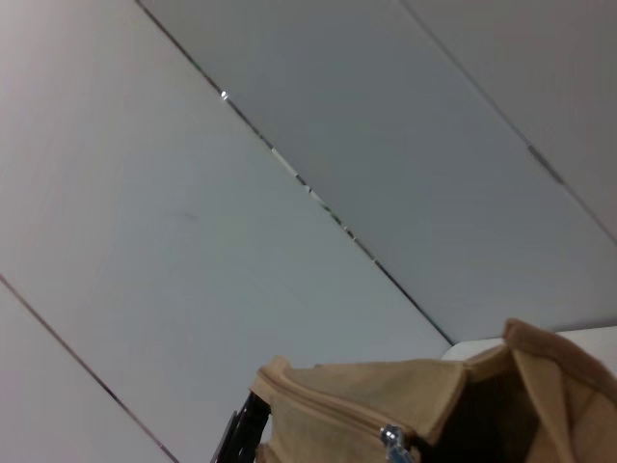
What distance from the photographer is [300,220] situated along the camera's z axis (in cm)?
88.9

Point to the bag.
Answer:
[366, 405]

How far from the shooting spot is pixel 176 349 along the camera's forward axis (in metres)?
0.809

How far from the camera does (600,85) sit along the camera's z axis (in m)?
0.454

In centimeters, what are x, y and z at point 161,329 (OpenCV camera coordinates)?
(-21.2, 13.3, 80.9)

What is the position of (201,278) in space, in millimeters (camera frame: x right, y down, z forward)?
(-162, 65, 836)

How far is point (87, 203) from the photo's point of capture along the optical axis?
2.672 feet

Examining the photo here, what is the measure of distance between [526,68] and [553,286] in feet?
0.874

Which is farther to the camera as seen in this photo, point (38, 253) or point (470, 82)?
point (38, 253)

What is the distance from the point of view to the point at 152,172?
0.845 metres

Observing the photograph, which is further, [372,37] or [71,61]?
[71,61]

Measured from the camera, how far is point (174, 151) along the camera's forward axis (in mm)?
859

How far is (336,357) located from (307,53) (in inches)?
17.02

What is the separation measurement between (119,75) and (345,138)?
1.173ft

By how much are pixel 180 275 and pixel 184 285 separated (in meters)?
0.016

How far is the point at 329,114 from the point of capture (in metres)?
0.750

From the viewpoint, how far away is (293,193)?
0.894 meters

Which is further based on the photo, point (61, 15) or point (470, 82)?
point (61, 15)
